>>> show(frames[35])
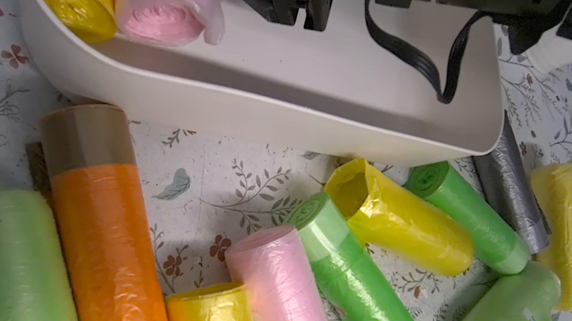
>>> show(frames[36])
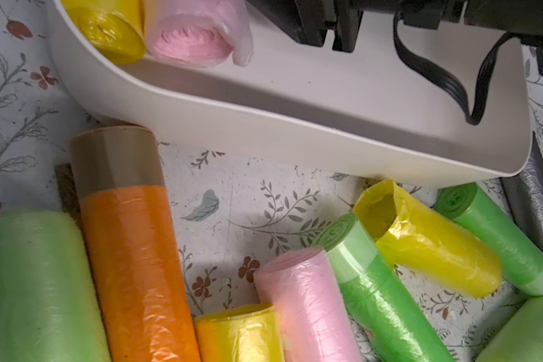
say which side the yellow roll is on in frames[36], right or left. right
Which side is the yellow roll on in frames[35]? right
